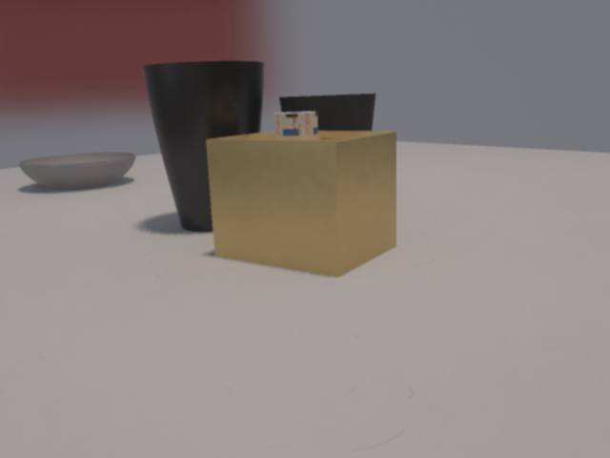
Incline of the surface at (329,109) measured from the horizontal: 83°
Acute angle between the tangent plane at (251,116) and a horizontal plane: 82°
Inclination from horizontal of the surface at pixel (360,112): 83°
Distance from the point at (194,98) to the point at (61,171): 28.6 cm
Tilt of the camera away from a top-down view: 77°
